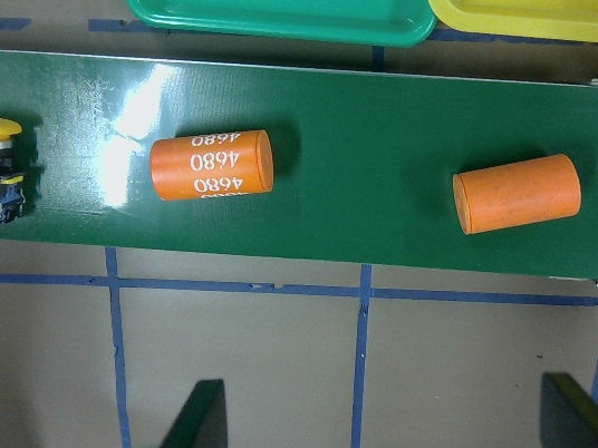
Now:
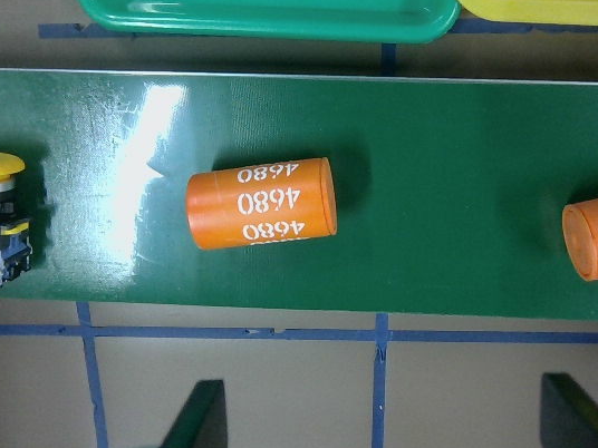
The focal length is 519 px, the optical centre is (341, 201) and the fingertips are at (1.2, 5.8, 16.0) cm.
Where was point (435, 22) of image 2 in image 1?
[416, 31]
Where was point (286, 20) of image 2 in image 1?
[292, 24]
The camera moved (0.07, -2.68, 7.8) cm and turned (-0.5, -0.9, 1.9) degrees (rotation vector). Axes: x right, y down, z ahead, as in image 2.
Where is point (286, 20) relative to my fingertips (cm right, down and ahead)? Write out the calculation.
Match in image 1: (292, 24)
Lens distortion: small
Without the rotation = (292, 24) rotated by (0.5, 0.9, -1.9) degrees = (294, 21)
Shift in x = 294 − 286 = 8 px, too small to triangulate
Estimated depth ≈ 33.9 cm
Right of the camera = (x − centre x) × depth ÷ focal length = (286 − 341) × 33.9 ÷ 519 = -3.6 cm
Down from the camera = (y − centre y) × depth ÷ focal length = (20 − 201) × 33.9 ÷ 519 = -11.8 cm
Offset = (right, down, depth) − fingertips = (-3.6, -11.8, 33.9) − (1.2, 5.8, 16.0) = (-4.8, -17.6, 17.9) cm
Between the fingers? no
